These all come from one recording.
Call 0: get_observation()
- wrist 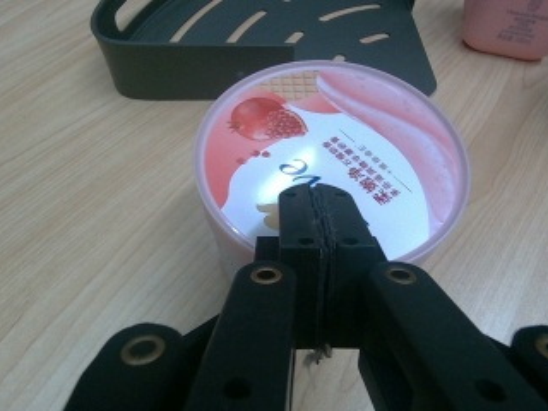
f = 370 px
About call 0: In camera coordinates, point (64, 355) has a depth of 6.3in.
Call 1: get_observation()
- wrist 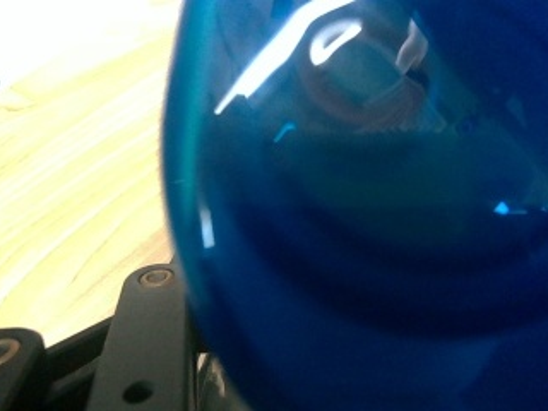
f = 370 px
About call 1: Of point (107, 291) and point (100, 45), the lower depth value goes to point (107, 291).
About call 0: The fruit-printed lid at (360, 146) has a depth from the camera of 4.9in.
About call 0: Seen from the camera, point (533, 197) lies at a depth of 8.0in.
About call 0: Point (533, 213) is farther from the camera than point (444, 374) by 5.8in.
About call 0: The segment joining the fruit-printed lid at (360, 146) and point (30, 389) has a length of 6.4in.
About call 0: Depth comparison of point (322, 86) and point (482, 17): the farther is point (482, 17).
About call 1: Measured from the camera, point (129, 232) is 7.9in away.
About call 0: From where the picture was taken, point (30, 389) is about 6.0in away.
